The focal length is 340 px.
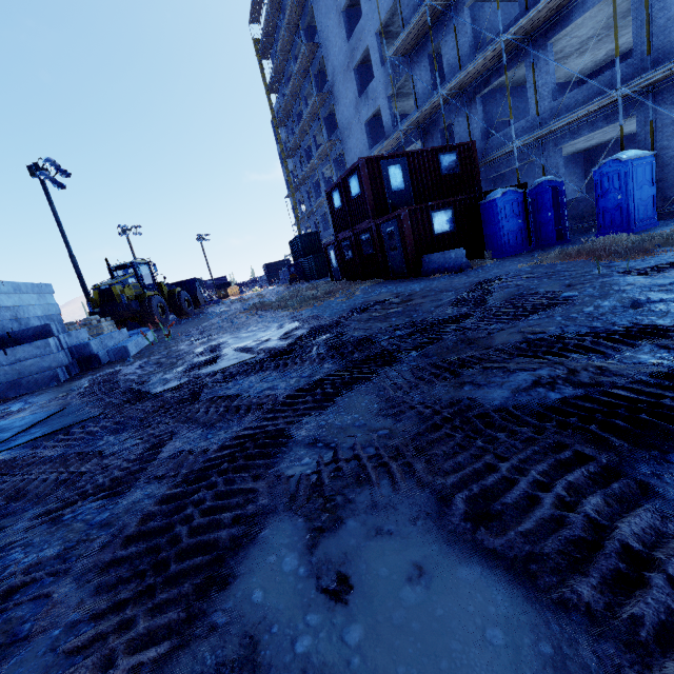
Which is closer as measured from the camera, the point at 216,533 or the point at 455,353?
the point at 216,533

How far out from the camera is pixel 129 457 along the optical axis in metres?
3.20

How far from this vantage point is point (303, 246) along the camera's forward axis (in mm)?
36812

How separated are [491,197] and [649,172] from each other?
438 centimetres

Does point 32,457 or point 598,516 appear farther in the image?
point 32,457

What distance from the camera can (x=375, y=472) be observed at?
2104mm

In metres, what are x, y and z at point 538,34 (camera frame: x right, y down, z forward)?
(8.28, -12.43, 13.84)

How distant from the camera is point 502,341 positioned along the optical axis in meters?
3.96

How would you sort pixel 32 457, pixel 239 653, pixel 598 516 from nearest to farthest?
pixel 239 653
pixel 598 516
pixel 32 457

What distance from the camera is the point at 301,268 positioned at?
3888 cm

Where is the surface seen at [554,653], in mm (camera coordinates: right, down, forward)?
(686, 998, 1062)

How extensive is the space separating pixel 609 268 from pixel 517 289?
164 cm

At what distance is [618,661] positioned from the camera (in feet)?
3.05

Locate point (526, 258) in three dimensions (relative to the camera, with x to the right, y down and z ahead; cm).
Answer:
(591, -245, 1053)

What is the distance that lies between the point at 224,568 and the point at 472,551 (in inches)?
46.3

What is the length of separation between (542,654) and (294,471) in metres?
1.59

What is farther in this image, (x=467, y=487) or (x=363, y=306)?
(x=363, y=306)

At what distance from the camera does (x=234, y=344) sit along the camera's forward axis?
8586 millimetres

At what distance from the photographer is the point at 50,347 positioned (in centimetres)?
835

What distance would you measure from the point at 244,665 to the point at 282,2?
49.4 meters

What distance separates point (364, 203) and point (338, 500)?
14686 millimetres

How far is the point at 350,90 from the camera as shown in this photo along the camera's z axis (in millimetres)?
28219

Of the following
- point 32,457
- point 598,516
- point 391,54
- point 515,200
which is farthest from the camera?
point 391,54
